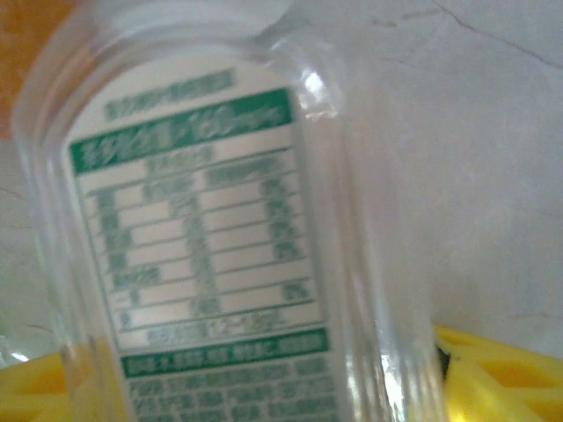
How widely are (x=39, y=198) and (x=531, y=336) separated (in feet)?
0.49

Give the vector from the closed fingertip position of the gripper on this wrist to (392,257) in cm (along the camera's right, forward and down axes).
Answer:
(3.0, 0.2, -2.3)

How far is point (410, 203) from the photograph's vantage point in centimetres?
9.3

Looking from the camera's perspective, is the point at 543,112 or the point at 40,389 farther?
the point at 543,112

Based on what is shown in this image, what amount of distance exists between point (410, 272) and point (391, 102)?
0.05 meters

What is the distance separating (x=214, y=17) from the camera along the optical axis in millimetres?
99

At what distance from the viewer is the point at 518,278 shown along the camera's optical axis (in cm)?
8.9

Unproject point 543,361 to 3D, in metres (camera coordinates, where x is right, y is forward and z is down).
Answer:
(0.052, 0.067, 0.029)

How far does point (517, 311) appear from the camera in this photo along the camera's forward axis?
0.09 metres

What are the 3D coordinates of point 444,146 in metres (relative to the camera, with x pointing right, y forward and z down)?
(0.044, 0.091, -0.017)

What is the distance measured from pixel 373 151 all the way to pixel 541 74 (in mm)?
45

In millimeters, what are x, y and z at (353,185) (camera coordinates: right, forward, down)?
(21, 96, -7)

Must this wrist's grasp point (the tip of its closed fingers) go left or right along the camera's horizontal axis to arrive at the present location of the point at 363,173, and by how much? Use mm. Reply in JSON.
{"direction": "right", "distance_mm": 22}

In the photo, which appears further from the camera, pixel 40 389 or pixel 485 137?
pixel 485 137

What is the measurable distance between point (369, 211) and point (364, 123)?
0.079ft

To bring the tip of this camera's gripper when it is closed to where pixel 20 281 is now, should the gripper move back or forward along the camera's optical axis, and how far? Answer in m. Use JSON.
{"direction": "forward", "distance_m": 0.021}

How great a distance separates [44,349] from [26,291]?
0.065 ft

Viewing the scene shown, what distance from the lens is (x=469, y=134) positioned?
9.0cm

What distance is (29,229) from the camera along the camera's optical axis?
0.367 feet

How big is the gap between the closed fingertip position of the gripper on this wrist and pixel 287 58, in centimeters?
7.8

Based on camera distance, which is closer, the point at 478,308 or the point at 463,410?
the point at 463,410

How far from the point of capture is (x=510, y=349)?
0.238 feet

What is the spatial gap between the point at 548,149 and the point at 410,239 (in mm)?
41

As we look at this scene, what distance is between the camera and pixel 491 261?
90 millimetres

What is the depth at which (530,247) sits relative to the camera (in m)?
0.09
